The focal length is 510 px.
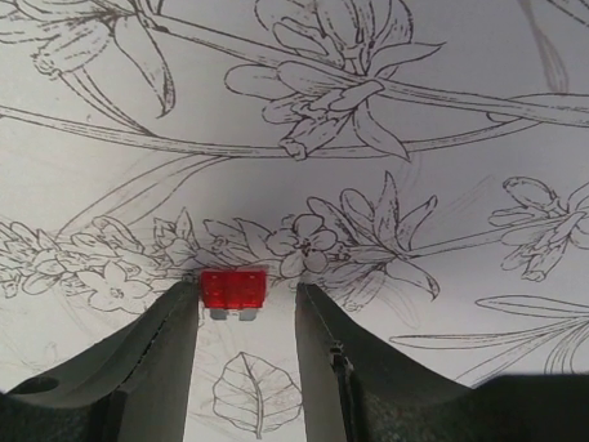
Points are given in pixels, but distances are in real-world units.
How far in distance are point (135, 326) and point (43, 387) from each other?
33mm

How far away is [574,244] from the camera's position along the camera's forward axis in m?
0.151

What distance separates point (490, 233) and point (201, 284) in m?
0.083

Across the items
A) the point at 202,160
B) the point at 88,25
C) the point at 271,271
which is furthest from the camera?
the point at 271,271

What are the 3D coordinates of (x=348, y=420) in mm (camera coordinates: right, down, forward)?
(8, 29, 73)

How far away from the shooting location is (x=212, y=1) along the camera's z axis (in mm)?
104

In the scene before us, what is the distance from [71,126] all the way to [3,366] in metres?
0.095

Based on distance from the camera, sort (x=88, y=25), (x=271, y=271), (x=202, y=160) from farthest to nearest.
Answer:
(x=271, y=271) → (x=202, y=160) → (x=88, y=25)

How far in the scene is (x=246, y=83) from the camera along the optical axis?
0.376 ft

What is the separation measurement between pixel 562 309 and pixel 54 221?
0.514ft

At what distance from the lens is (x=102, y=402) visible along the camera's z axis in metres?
0.057

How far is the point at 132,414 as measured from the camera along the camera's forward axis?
6.3cm

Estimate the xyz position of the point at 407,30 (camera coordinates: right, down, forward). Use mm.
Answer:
(24, -41, 112)

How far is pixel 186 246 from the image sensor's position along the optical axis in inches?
5.47

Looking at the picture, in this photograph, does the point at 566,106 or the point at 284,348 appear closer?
the point at 566,106

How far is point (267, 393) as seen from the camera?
0.589ft

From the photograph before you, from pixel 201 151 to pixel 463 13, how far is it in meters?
0.066

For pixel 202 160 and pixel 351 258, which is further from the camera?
pixel 351 258

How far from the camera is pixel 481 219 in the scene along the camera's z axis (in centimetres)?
14.3

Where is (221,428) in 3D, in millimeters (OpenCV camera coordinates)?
(-28, 79, 189)

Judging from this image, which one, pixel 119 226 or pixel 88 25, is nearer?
pixel 88 25

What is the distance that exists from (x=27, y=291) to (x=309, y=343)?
8.7 cm

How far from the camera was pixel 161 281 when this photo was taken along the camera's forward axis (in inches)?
5.72
